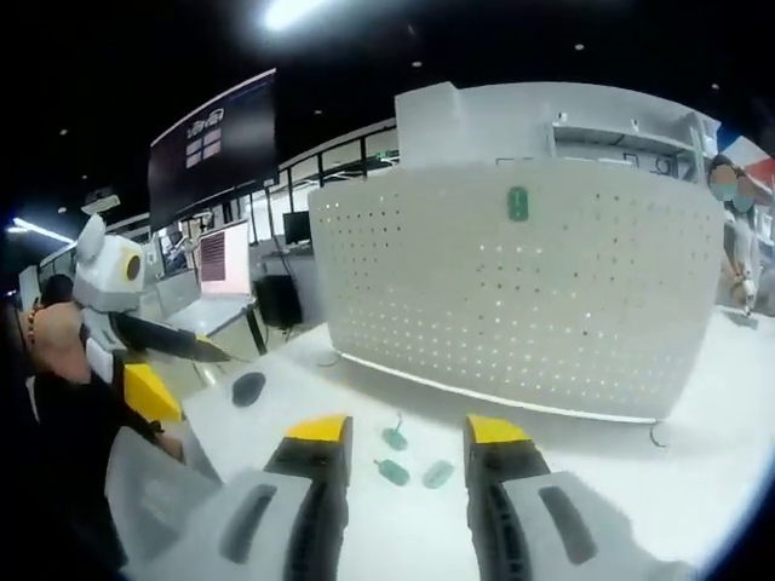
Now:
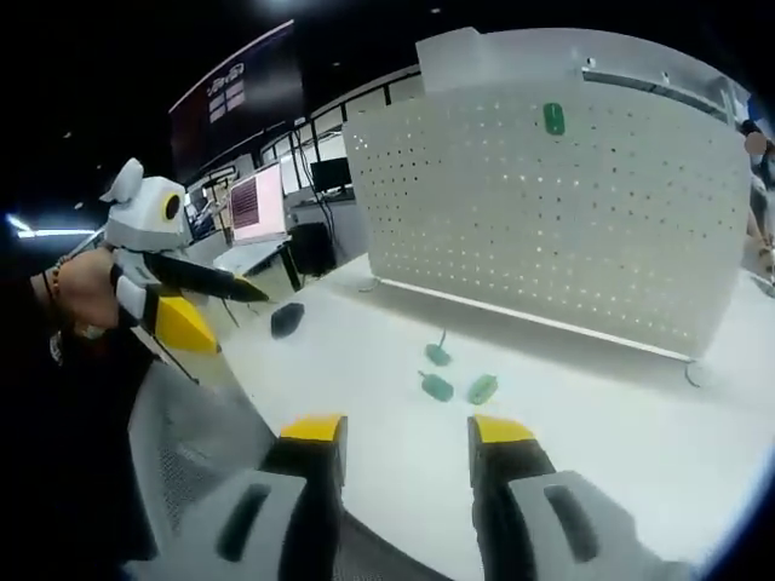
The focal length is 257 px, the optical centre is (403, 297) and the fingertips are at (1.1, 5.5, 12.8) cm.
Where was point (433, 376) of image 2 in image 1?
[389, 461]
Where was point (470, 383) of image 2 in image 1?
[426, 468]
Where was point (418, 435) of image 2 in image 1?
[376, 516]
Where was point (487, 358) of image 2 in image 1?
[443, 443]
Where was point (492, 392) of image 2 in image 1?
[447, 478]
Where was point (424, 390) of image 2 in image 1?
[381, 474]
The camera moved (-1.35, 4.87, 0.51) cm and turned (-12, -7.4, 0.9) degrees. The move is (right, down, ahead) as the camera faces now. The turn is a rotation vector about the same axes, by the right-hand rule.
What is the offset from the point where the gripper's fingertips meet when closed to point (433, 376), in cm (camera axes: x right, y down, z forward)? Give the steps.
Same point in image 1: (389, 461)
Lens distortion: too large to triangulate
Estimated depth ≈ 33.3 cm
Right of the camera ≈ 4.0 cm
Down from the camera ≈ 10.6 cm
Offset = (right, down, depth) - fingertips = (4.0, 10.6, 33.3) - (1.1, 5.5, 12.8) = (2.9, 5.1, 20.5) cm
If I closed now, would that point be between the fingertips? no
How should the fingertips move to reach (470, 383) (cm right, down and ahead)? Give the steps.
Same point in image 1: (426, 468)
Lens distortion: too large to triangulate
Estimated depth ≈ 31.4 cm
Right of the camera ≈ 8.7 cm
Down from the camera ≈ 11.2 cm
Offset = (right, down, depth) - fingertips = (8.7, 11.2, 31.4) - (1.1, 5.5, 12.8) = (7.6, 5.7, 18.6) cm
If I closed now, would that point be between the fingertips? no
